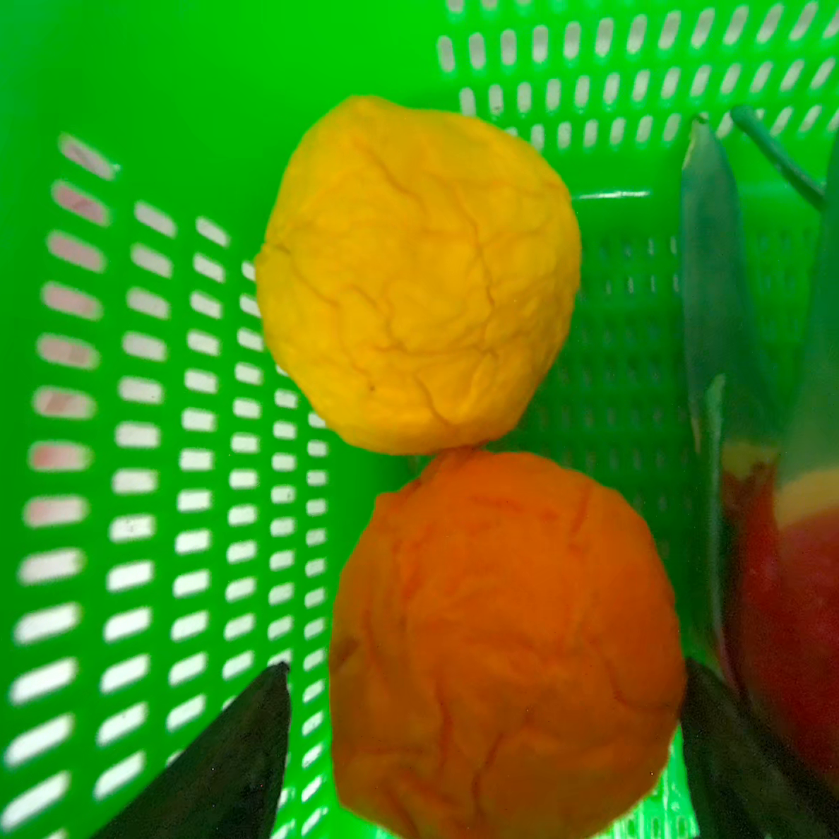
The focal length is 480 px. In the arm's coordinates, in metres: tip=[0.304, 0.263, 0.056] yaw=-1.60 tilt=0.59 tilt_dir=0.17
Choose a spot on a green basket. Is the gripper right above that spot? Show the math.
Green basket: pixel (90, 501)
Spot straight below the gripper: (481, 688)
Offset right in the image ≈ -0.056 m
Offset up in the image ≈ 0.036 m
Image right, in the arm's axes = (cos(yaw), sin(yaw)) = (cos(-1.60), sin(-1.60)) = (-0.029, -1.000)
Image up, in the arm's axes = (-sin(yaw), cos(yaw)) = (1.000, -0.029)
Move = offset right · image right + offset up · image up = -0.056 · (-0.029, -1.000) + 0.036 · (1.000, -0.029) = (0.038, 0.055) m
New position = tip + move = (0.304, 0.263) + (0.038, 0.055) = (0.342, 0.318) m
Length of the move = √(0.038² + 0.055²) = 0.067 m
Lined up (within 0.02 m)? 0.067 ≥ 0.02, so no
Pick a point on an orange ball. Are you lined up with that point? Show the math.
Orange ball: pixel (510, 672)
Spot straight below the gripper: (481, 688)
Offset right in the image ≈ 0.007 m
Offset up in the image ≈ 0.011 m
Image right, in the arm's axes = (cos(yaw), sin(yaw)) = (cos(-1.60), sin(-1.60)) = (-0.029, -1.000)
Image up, in the arm's axes = (-sin(yaw), cos(yaw)) = (1.000, -0.029)
Move = offset right · image right + offset up · image up = 0.007 · (-0.029, -1.000) + 0.011 · (1.000, -0.029) = (0.011, -0.007) m
New position = tip + move = (0.304, 0.263) + (0.011, -0.007) = (0.315, 0.256) m
Length of the move = √(0.011² + (-0.007)²) = 0.013 m
Lined up (within 0.02 m)? 0.013 < 0.02, so yes
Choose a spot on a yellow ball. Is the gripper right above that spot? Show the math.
Yellow ball: pixel (420, 254)
Spot straight below the gripper: (481, 688)
Offset right in the image ≈ -0.007 m
Offset up in the image ≈ 0.074 m
Image right, in the arm's axes = (cos(yaw), sin(yaw)) = (cos(-1.60), sin(-1.60)) = (-0.029, -1.000)
Image up, in the arm's axes = (-sin(yaw), cos(yaw)) = (1.000, -0.029)
Move = offset right · image right + offset up · image up = -0.007 · (-0.029, -1.000) + 0.074 · (1.000, -0.029) = (0.074, 0.005) m
New position = tip + move = (0.304, 0.263) + (0.074, 0.005) = (0.378, 0.268) m
Length of the move = √(0.074² + 0.005²) = 0.074 m
Lined up (within 0.02 m)? 0.074 ≥ 0.02, so no
